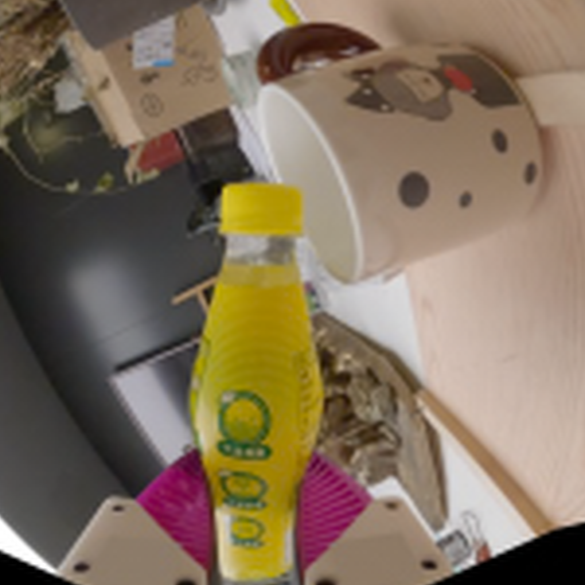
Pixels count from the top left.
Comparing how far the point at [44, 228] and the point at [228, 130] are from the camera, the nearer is the point at [228, 130].
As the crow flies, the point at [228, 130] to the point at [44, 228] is 158.0 cm.
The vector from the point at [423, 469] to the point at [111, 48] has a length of 85.5 cm.
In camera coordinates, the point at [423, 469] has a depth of 35.7 cm.
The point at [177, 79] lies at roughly 54.3 cm from the camera.
